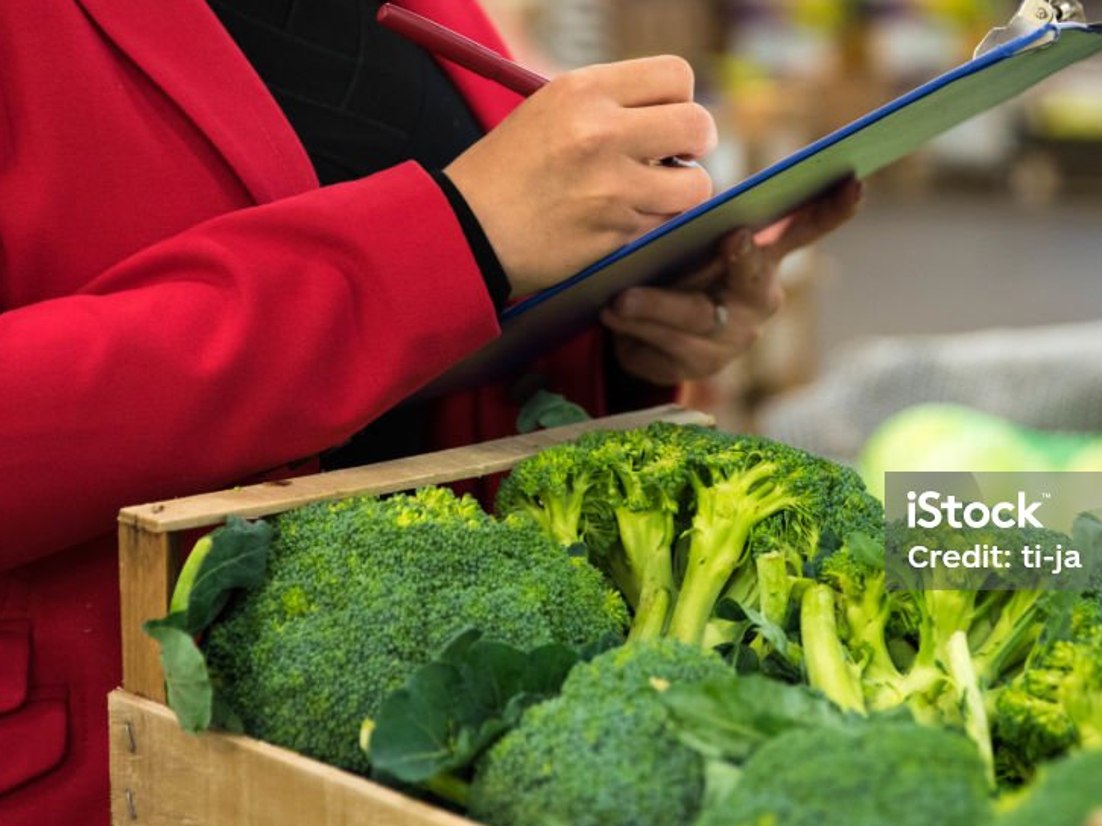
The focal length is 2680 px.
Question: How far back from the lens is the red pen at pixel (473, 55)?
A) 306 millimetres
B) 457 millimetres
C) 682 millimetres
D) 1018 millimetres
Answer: D

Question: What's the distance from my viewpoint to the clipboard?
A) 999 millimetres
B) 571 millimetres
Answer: A

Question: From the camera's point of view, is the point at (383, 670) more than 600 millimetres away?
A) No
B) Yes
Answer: B

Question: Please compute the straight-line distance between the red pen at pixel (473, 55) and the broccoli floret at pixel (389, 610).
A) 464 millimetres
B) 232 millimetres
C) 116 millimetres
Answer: B

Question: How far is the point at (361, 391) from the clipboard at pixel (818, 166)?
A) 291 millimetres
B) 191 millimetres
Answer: B

